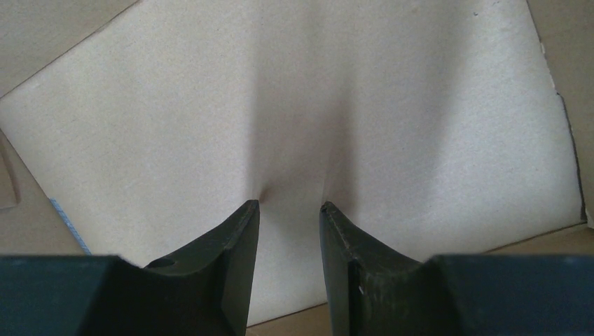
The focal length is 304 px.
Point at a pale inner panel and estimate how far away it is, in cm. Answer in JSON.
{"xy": [280, 105], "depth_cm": 14.0}
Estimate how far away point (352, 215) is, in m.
0.149
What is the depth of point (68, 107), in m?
0.158
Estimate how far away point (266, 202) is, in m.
0.154
